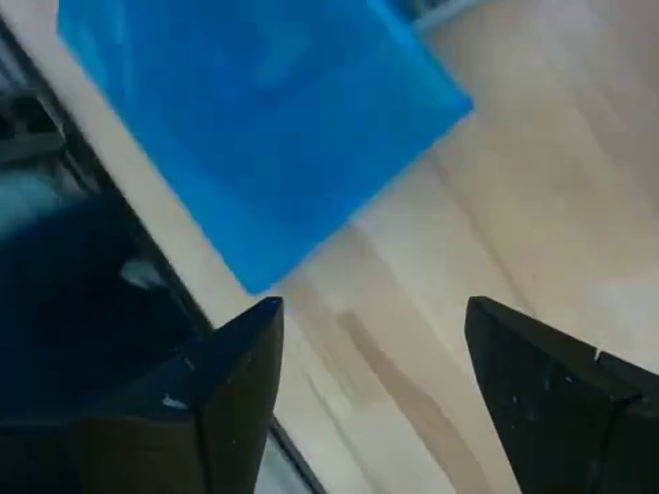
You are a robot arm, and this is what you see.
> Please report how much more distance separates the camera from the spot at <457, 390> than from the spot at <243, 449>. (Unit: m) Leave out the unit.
0.109
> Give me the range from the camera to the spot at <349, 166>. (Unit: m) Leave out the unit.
0.152
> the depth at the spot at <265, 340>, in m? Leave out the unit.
0.088
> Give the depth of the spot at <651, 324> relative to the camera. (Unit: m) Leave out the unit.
0.134
